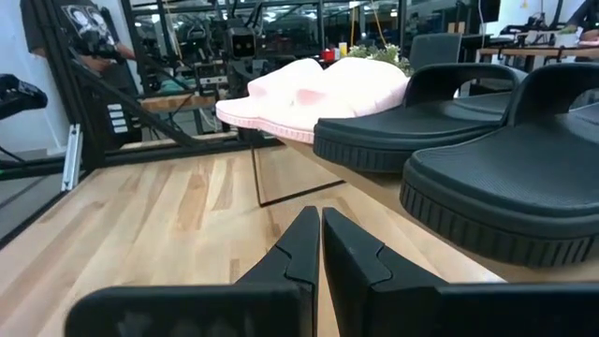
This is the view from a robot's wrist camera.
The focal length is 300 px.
Operator: does the spot at pixel x=208, y=251 exceed 21 cm in distance from the camera
Robot: yes
Operator: Which of these two is further from the camera: the spot at pixel x=586, y=233, the spot at pixel x=271, y=212?
Robot: the spot at pixel x=271, y=212
Operator: I'd like to know which is nearer the camera: the spot at pixel x=257, y=246 or the spot at pixel x=22, y=218.
Robot: the spot at pixel x=257, y=246
